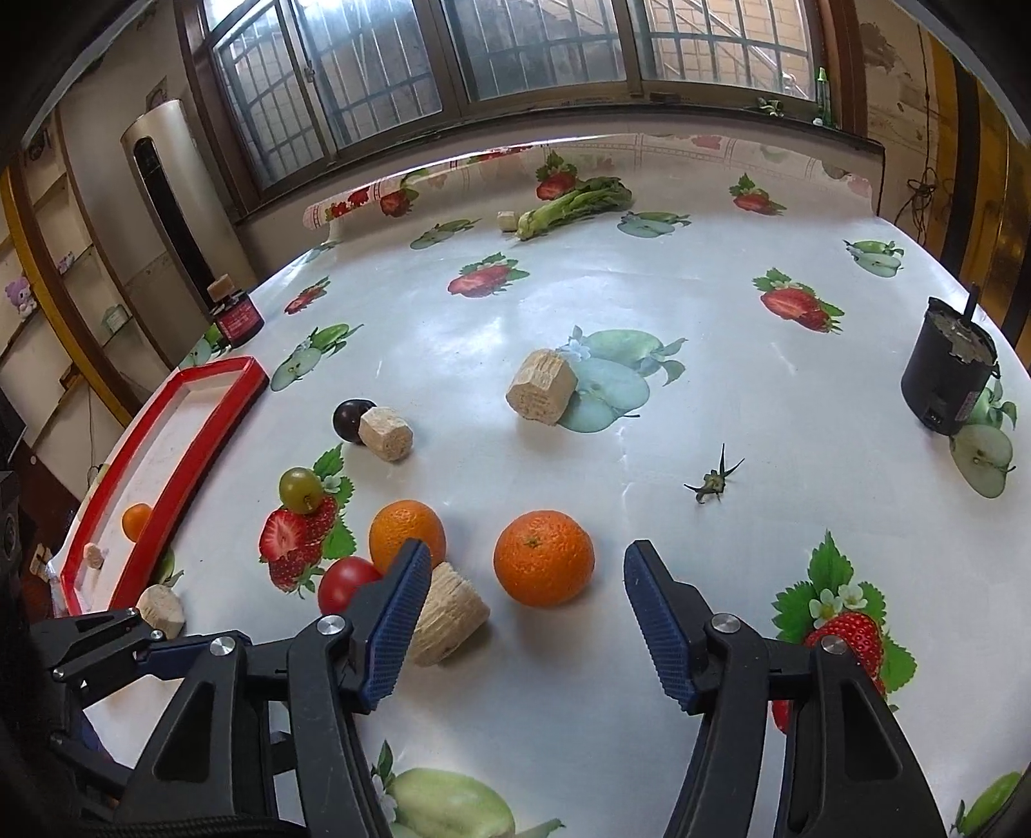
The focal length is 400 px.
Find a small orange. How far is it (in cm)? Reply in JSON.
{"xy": [542, 554], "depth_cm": 13.0}
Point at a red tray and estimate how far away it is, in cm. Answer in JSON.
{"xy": [252, 380], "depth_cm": 28.3}
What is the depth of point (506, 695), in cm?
12.5
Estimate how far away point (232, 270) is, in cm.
144.6
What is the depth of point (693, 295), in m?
0.261
